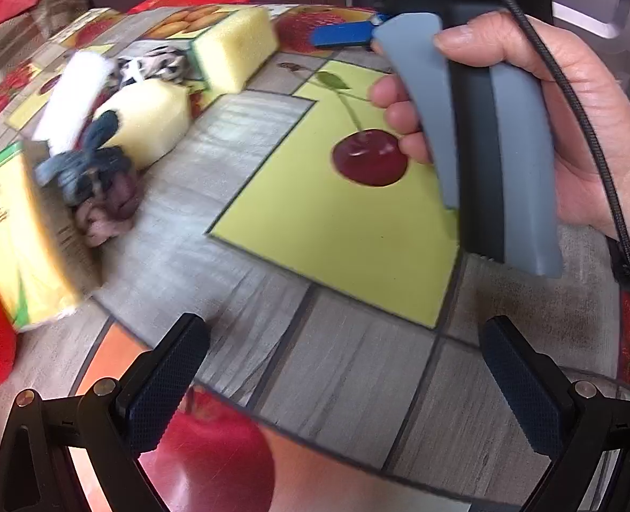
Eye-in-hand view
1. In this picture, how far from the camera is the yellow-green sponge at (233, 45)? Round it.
17 centimetres
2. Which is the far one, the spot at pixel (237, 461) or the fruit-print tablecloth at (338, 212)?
The fruit-print tablecloth at (338, 212)
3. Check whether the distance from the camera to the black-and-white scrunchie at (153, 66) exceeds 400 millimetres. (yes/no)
No
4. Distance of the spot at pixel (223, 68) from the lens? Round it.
18 centimetres
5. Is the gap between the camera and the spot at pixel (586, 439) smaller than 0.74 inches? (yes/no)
No
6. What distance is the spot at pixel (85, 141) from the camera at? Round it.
11 centimetres
